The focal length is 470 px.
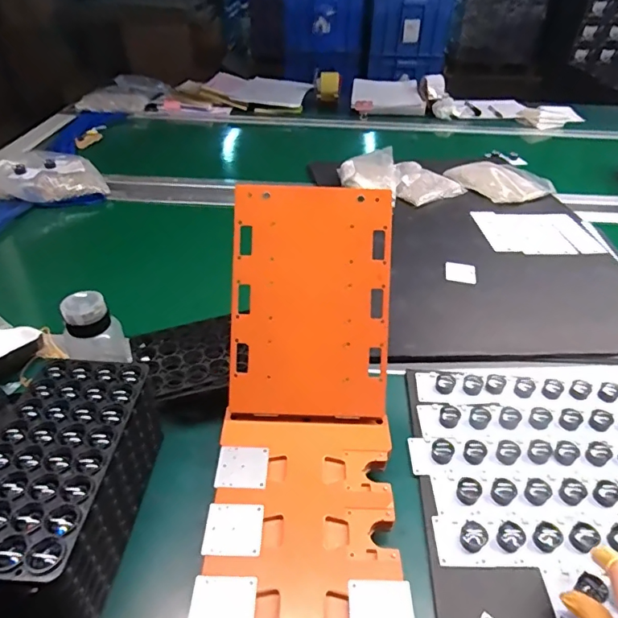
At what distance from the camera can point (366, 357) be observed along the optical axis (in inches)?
19.02

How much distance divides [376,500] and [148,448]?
0.225 metres

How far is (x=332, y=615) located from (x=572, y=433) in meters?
0.333

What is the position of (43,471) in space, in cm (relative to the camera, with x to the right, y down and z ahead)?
(-20.3, 12.4, 36.1)

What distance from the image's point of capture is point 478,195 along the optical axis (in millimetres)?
958

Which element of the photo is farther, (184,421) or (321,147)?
(321,147)

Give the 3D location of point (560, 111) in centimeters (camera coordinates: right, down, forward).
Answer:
(75.7, -59.5, 142.5)

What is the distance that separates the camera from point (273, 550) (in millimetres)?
390

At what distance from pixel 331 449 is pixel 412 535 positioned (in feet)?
0.346

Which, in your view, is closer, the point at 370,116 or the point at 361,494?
the point at 361,494

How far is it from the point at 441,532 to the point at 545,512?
0.104m

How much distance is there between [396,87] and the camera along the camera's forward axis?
1.527 metres

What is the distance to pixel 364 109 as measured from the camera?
1385 mm

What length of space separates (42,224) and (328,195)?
65.8 centimetres

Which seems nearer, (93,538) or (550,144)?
(93,538)

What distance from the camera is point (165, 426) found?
1.659 feet

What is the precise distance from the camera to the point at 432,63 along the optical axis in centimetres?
237.6

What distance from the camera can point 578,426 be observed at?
1.721 feet

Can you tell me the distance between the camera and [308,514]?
41.6 cm

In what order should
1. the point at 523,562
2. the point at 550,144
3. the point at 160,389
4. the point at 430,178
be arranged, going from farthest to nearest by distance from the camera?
the point at 550,144
the point at 430,178
the point at 160,389
the point at 523,562

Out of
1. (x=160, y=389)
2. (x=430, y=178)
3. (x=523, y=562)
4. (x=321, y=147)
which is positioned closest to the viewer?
(x=523, y=562)

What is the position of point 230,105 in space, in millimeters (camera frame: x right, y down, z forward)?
(-223, -581, 1347)

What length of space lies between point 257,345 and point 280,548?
18.6 cm
